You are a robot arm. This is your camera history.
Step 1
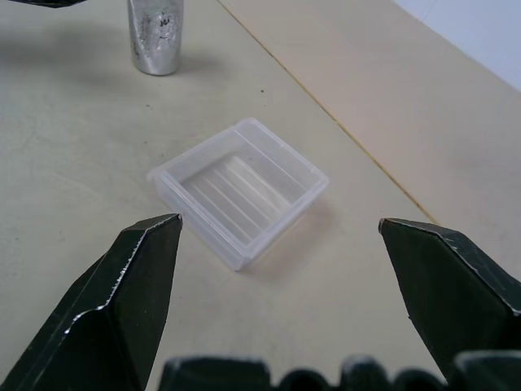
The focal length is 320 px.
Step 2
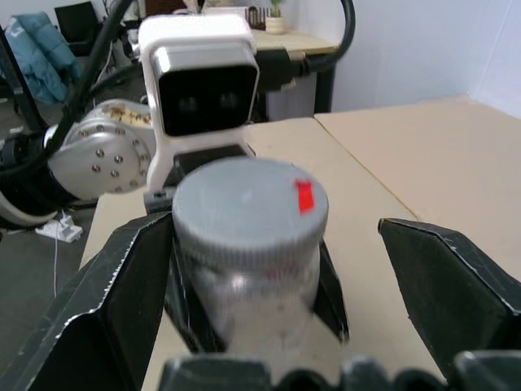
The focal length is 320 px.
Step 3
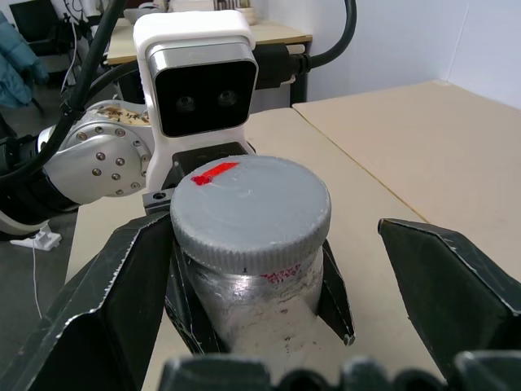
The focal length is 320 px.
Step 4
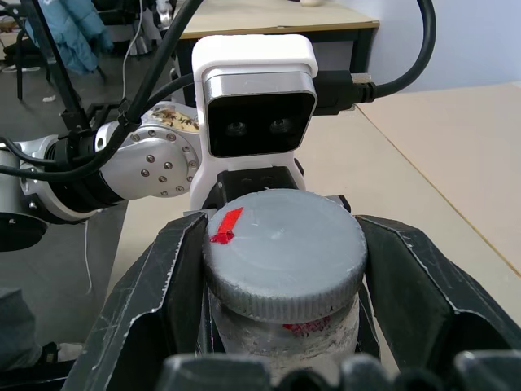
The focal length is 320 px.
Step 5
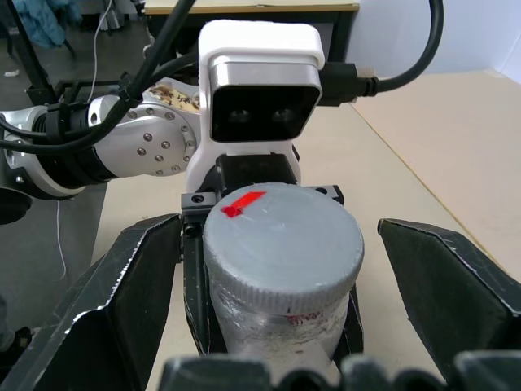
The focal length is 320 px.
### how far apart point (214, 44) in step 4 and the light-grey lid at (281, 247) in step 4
Somewhere around 0.078 m.

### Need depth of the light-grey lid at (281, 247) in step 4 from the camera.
Approximately 0.091 m.

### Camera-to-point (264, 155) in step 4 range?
About 0.151 m.

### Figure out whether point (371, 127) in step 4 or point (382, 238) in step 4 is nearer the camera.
Point (382, 238) in step 4 is closer.

